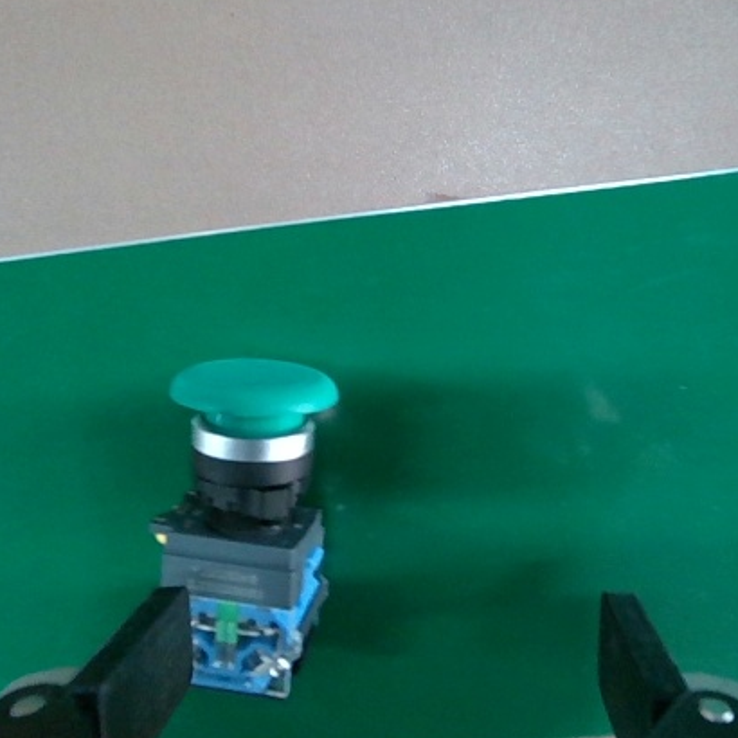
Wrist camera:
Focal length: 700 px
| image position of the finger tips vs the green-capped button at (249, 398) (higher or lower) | lower |
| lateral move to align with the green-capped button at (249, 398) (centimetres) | 3.4 left |
